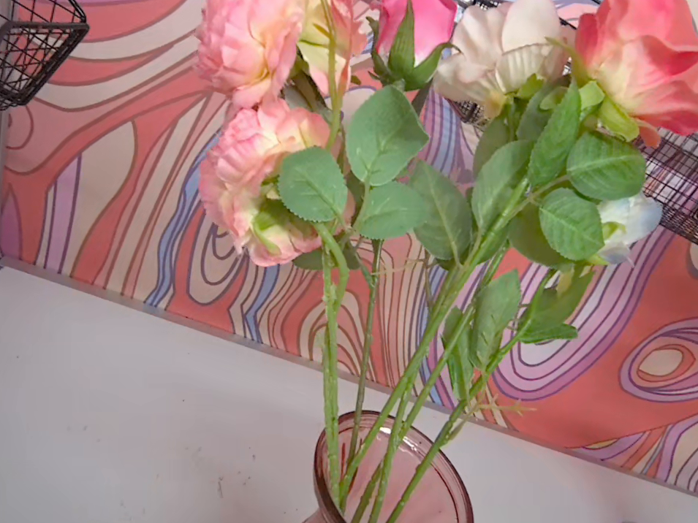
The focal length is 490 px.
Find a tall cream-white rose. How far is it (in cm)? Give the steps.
Location: (506, 50)
Edges: (470, 7), (520, 86)
Size in pixels = √((520 − 470)² + (86 − 7)²) = 93 px
Physical size ≈ 5.2 cm
Depth = focal length × physical size ÷ size in pixels = 490 × 5.2 ÷ 93 = 27.4 cm
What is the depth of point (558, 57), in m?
0.273
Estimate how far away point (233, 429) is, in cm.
53.9
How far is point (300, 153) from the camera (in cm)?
20.5
